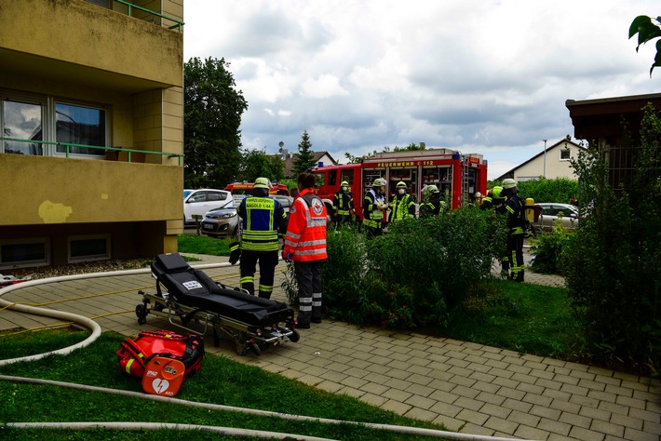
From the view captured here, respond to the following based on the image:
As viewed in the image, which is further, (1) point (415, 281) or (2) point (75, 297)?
(2) point (75, 297)

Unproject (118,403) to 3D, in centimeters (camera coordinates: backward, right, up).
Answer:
(-378, -164, -142)

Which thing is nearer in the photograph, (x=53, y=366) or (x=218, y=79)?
(x=53, y=366)

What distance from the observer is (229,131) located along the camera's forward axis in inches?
1972

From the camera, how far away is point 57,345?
5137 mm

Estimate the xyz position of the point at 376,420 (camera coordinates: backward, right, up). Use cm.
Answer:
(-364, 34, -149)

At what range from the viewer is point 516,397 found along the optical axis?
14.0 ft

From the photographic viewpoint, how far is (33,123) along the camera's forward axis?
10492mm

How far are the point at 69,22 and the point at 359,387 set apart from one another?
8.86 m

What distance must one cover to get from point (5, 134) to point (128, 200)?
279 centimetres

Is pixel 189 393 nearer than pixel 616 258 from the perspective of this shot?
Yes

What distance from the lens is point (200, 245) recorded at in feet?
47.5

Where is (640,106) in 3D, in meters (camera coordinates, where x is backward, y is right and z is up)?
(-6.30, 4.01, 1.47)

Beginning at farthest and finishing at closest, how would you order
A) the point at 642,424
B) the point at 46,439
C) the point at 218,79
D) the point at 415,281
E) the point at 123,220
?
the point at 218,79
the point at 123,220
the point at 415,281
the point at 642,424
the point at 46,439

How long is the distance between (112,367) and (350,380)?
2219 millimetres

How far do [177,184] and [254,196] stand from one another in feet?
17.6

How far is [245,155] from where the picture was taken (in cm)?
5428

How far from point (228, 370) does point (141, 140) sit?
8996 millimetres

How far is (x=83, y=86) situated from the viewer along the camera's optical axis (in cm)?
1107

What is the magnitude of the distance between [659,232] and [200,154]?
46335mm

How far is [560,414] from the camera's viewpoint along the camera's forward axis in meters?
3.96

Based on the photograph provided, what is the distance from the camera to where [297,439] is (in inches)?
127

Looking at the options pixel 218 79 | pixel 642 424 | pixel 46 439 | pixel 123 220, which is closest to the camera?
pixel 46 439
